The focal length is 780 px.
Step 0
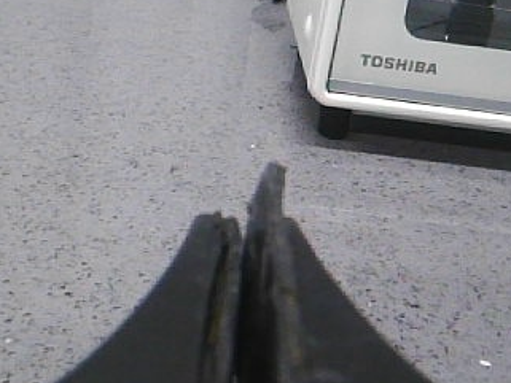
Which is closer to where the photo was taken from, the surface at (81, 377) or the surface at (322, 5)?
The surface at (81, 377)
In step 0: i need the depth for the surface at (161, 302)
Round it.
About 9 cm
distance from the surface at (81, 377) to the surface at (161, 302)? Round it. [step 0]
About 2 cm
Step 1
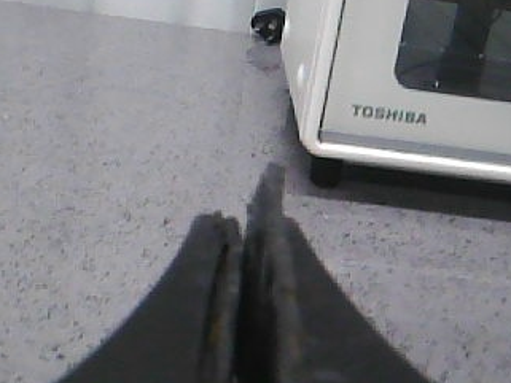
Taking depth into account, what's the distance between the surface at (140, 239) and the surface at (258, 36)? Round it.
About 43 cm
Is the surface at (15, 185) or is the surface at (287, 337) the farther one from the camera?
The surface at (15, 185)
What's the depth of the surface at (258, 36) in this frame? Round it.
About 76 cm
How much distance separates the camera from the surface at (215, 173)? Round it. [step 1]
About 45 cm
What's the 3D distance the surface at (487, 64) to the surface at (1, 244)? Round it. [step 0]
About 26 cm
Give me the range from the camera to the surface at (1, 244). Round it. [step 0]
About 30 cm
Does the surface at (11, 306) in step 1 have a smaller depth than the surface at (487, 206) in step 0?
Yes
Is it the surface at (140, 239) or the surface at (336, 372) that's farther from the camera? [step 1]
The surface at (140, 239)
